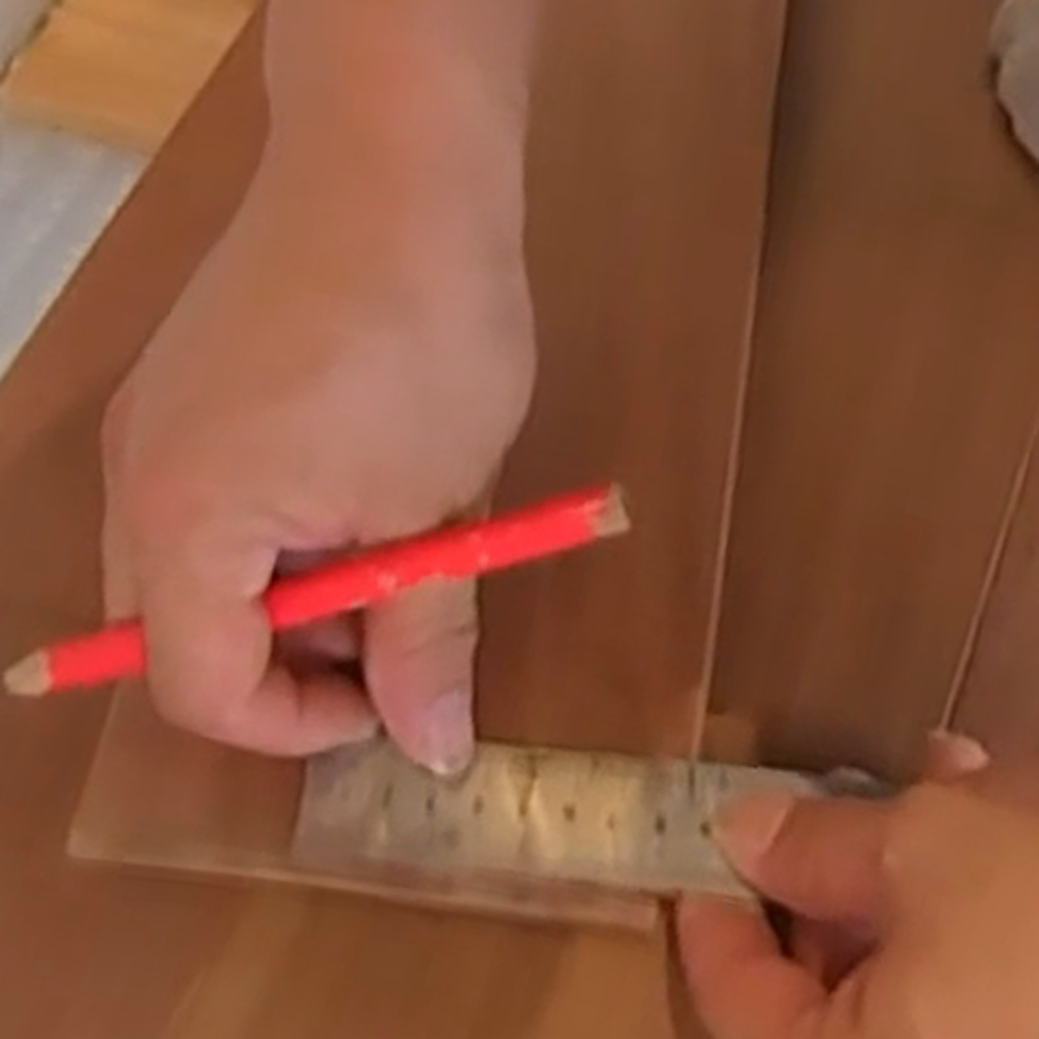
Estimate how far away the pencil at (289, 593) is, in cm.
33.3
